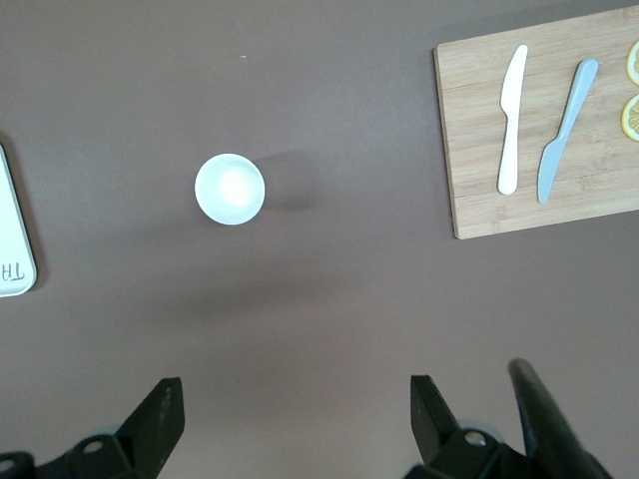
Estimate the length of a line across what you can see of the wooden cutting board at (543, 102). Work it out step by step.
Real span: about 23.8 cm
Endpoints: (531, 27), (564, 221)
Span in the image = sqrt((564 - 531)^2 + (221 - 27)^2) = 197 px
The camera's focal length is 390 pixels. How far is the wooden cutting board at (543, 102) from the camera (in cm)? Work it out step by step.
Distance = focal length * real span / span in the image = 390 * 23.8 / 197 = 47.1 cm
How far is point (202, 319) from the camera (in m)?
0.535
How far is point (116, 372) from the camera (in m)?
0.552
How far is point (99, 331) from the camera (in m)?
0.540
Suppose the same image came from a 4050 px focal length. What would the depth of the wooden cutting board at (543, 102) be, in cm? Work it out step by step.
Distance = focal length * real span / span in the image = 4050 * 23.8 / 197 = 489.3 cm
